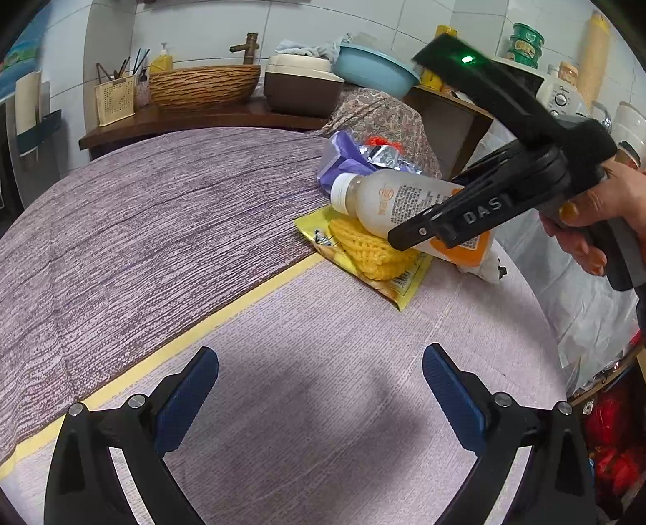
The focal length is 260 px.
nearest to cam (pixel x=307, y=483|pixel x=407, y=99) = pixel x=307, y=483
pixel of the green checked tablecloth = not in frame
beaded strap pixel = not found
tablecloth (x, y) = x=152, y=228
